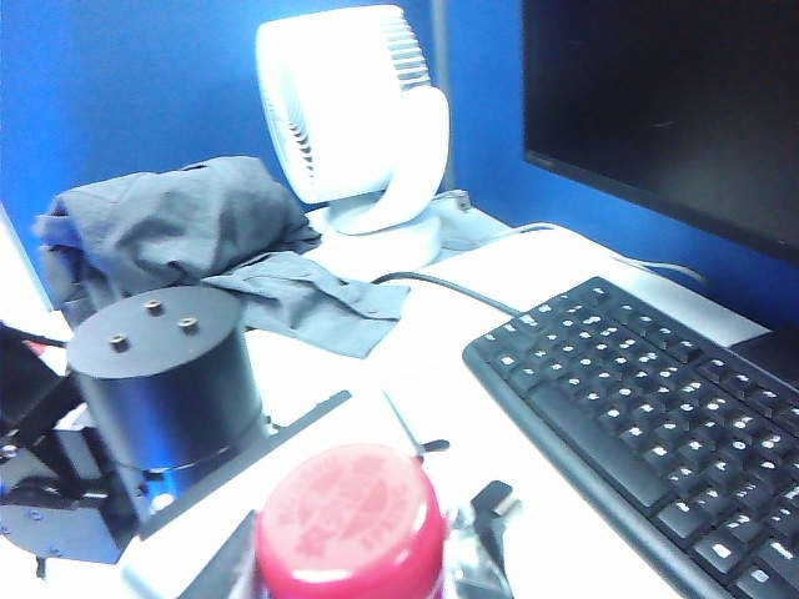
Operator: Tell me the sideways distance I'd have to cover to line up with the keyboard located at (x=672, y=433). (Unit: mm)
Robot: 171 mm to the right
Operator: How far would the fingers have to move in a straight line to touch the small red ribbed cap? (Unit: mm)
Robot: 12 mm
